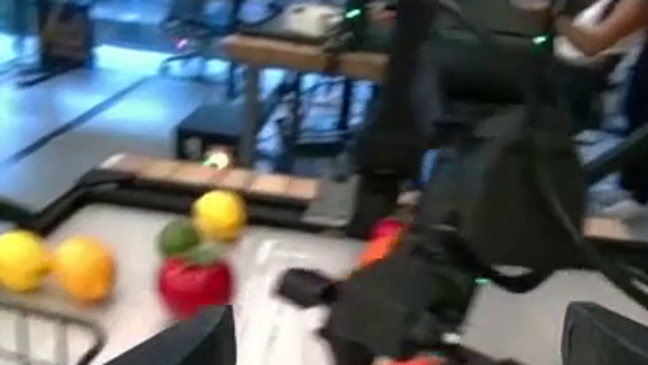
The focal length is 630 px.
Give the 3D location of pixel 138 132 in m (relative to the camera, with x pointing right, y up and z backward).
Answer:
(-1.011, 0.265, -3.492)

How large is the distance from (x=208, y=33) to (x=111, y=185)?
3420 mm

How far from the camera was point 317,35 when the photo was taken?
219.5 centimetres

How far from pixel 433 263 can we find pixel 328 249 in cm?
40.6

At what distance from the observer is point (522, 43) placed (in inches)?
14.27

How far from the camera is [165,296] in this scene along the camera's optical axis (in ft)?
1.785

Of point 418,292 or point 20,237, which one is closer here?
point 418,292

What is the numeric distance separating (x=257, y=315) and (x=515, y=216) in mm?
351

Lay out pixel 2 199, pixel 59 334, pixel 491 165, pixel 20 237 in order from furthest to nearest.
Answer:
pixel 2 199
pixel 20 237
pixel 59 334
pixel 491 165

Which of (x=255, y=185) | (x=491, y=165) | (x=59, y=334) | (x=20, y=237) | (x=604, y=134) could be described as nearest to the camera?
(x=491, y=165)

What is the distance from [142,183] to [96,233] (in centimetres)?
13.3

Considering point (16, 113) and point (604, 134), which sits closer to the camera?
point (604, 134)

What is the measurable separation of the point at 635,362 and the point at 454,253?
0.851ft

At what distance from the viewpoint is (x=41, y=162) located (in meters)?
3.012

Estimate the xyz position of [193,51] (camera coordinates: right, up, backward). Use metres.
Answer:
(-0.834, 0.830, -4.107)

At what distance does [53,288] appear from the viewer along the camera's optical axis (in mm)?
594

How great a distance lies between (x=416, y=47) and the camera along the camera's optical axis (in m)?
0.638

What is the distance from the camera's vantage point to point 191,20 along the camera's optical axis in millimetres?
4051

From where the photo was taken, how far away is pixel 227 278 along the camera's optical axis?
0.554 meters

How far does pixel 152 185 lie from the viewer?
32.49 inches

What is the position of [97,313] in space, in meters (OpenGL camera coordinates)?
(-0.204, -0.119, -0.567)

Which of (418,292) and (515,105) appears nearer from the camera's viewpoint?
(418,292)

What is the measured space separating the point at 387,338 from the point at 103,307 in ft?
1.143
